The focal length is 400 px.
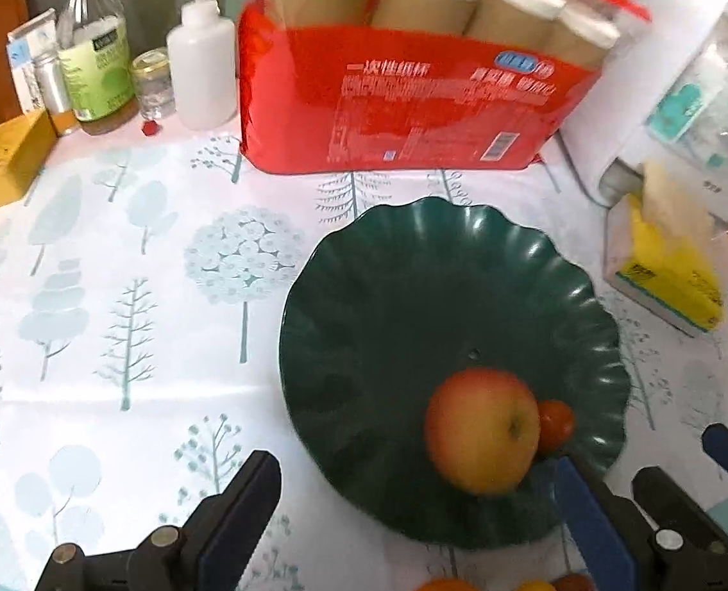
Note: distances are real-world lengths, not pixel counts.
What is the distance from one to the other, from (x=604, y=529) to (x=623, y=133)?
0.358m

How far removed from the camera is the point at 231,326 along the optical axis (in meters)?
0.247

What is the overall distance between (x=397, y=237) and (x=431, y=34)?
14.5 cm

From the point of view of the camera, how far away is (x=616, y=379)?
0.239 metres

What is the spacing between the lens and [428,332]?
0.257m

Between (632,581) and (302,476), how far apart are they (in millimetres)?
187

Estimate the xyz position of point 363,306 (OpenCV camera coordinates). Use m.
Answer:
(0.000, 0.007, 0.256)

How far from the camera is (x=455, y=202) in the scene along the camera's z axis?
33.4cm

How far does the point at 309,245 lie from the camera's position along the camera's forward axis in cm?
28.7

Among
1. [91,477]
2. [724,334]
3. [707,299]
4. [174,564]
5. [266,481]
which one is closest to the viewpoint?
[174,564]

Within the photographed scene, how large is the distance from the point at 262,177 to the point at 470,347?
21.7cm

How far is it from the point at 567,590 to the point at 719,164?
426mm

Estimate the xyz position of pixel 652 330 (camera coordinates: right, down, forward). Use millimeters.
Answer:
(270, 24, 298)

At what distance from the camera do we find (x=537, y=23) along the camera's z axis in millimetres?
209

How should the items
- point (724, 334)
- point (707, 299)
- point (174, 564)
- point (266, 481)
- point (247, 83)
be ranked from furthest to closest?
point (724, 334)
point (707, 299)
point (247, 83)
point (266, 481)
point (174, 564)

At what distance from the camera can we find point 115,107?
31.7cm

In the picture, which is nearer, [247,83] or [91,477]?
[91,477]

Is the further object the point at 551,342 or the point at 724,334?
the point at 724,334

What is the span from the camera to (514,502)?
198 mm

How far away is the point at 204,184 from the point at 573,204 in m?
0.355

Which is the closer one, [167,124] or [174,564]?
[174,564]

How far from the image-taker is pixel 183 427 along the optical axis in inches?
8.26

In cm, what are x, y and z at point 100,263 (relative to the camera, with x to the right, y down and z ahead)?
(-20.6, -3.3, 25.8)
